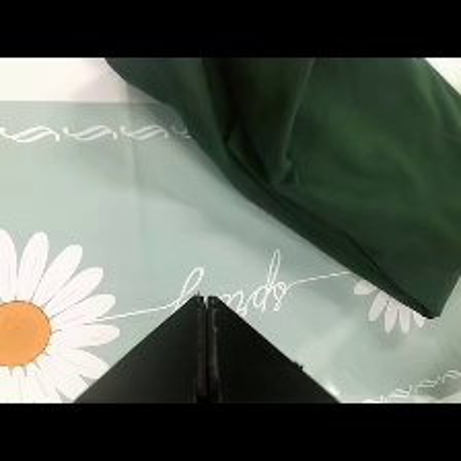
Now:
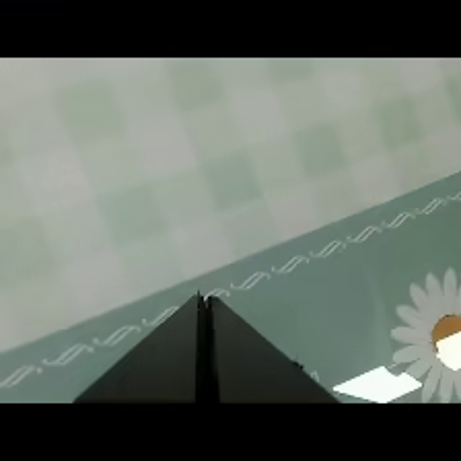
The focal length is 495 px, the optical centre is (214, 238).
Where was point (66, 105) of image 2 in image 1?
out of view
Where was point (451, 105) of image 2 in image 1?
out of view
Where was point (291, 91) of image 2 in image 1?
out of view
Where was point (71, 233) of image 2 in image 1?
out of view
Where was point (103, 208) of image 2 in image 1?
out of view
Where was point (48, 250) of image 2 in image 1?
out of view
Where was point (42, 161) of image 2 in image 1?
out of view
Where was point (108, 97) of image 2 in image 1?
out of view
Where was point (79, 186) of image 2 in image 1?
out of view
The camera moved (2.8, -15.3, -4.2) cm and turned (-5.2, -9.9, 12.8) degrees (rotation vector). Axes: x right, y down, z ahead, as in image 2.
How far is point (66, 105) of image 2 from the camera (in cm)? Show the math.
Match in image 1: out of view, so can't triangulate
Estimated depth ~ 33.8 cm
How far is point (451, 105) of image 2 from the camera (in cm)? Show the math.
Match in image 1: out of view, so can't triangulate
Estimated depth ~ 43.9 cm
